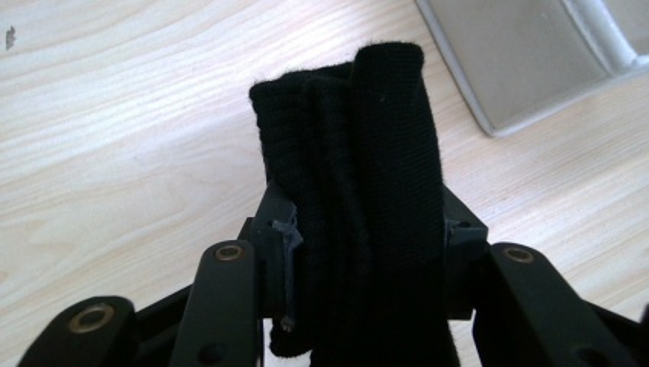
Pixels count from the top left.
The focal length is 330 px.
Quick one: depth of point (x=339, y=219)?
approx. 7.9 cm
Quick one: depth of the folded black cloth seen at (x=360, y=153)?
approx. 7.6 cm
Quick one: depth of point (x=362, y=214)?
approx. 7.7 cm
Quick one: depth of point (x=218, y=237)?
approx. 21.8 cm
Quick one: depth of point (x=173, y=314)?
approx. 7.0 cm
